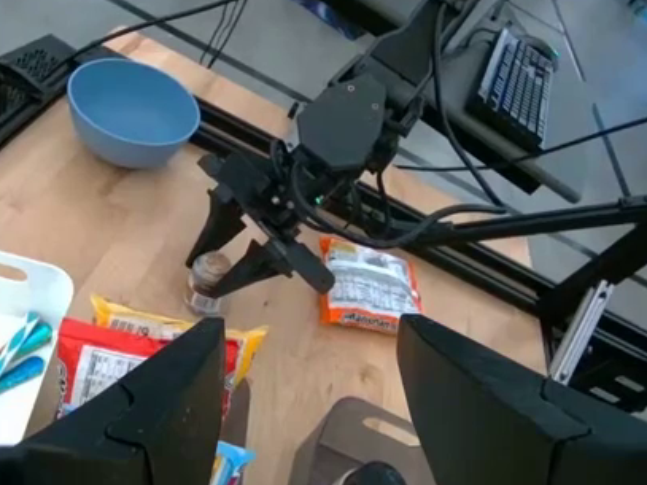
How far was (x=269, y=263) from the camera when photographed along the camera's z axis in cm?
46.0

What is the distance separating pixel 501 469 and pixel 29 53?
1231 mm

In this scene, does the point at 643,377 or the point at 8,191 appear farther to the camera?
the point at 643,377

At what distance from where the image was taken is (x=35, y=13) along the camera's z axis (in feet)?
6.796

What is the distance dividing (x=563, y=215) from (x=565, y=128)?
0.496 metres

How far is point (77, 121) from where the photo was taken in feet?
1.725

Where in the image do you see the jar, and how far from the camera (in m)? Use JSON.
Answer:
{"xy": [210, 279], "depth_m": 0.490}

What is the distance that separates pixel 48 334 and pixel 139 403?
16.43 inches

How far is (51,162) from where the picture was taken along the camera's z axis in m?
0.545

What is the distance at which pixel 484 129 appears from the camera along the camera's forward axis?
0.956m

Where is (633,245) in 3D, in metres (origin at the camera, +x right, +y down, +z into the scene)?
(0.374, 0.004, 0.674)

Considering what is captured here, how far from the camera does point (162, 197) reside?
0.591 m

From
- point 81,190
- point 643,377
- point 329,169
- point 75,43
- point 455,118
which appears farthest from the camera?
point 75,43

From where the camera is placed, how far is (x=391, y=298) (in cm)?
61.7

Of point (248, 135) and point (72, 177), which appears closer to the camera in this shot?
point (72, 177)

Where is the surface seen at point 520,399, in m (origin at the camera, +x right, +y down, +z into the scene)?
(0.026, 0.021, 0.071)

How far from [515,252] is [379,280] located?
0.338 m

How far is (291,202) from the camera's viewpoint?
0.445 metres
